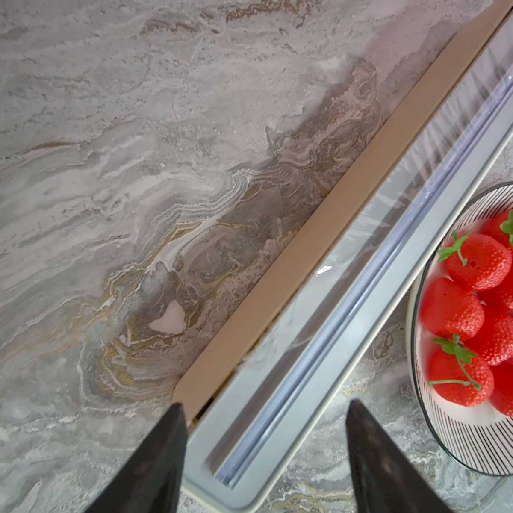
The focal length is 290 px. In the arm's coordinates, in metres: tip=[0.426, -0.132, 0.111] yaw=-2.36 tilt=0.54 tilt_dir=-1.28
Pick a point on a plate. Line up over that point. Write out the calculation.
Plate: at (485, 439)
Spot straight below the gripper: (246, 371)
Offset right in the picture ≈ 0.199 m
Offset up in the picture ≈ -0.088 m
Picture right, in the arm's axes = (cos(yaw), sin(yaw)) = (cos(-2.36), sin(-2.36)) = (-0.710, -0.704)
Picture up, in the arm's axes = (-sin(yaw), cos(yaw)) = (0.704, -0.710)
Move = offset right × picture right + offset up × picture up = 0.199 × (-0.710, -0.704) + (-0.088) × (0.704, -0.710) = (-0.203, -0.078) m
Target = tip + move = (0.426, -0.132) + (-0.203, -0.078) = (0.223, -0.210) m
Distance to move = √((-0.203)² + (-0.078)²) = 0.217 m
Lined up to begin with (within 0.02 m)? 0.217 ≥ 0.02, so no
